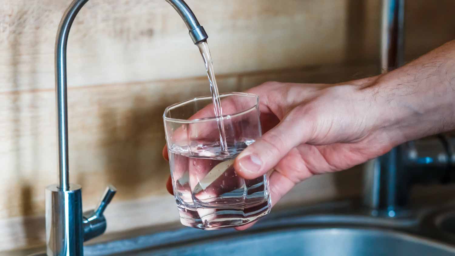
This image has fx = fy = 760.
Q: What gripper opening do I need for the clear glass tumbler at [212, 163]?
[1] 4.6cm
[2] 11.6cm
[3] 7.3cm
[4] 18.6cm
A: 3
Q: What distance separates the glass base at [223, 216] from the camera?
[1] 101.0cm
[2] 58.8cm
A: 2
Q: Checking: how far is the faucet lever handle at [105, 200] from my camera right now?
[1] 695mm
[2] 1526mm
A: 1
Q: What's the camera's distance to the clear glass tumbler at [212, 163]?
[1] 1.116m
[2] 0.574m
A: 2
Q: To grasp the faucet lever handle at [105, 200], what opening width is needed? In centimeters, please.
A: 0.9cm
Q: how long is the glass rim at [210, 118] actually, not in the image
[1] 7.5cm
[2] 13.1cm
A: 1
